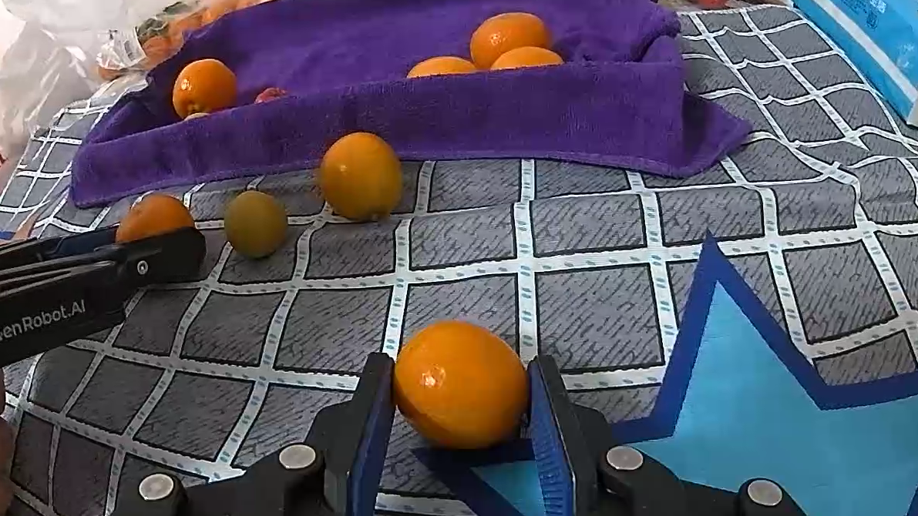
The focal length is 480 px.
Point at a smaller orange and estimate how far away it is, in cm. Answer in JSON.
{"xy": [460, 384], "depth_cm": 10.2}
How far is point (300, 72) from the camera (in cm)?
29.7
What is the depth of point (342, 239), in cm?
17.7
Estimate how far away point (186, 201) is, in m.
0.218
